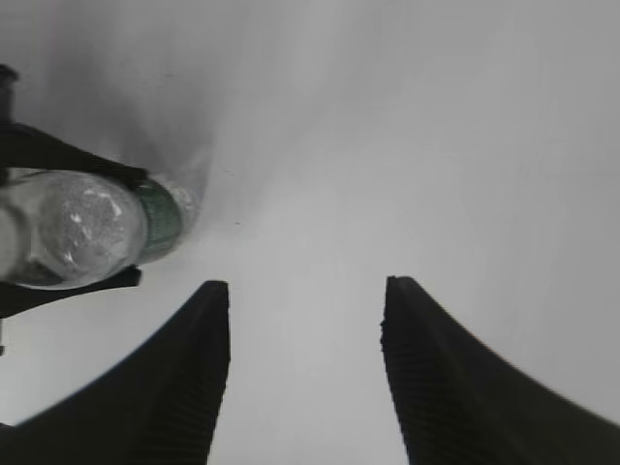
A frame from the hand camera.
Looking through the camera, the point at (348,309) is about thirteen inches away.
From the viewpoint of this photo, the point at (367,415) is thirteen inches away.
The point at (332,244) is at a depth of thirteen inches.
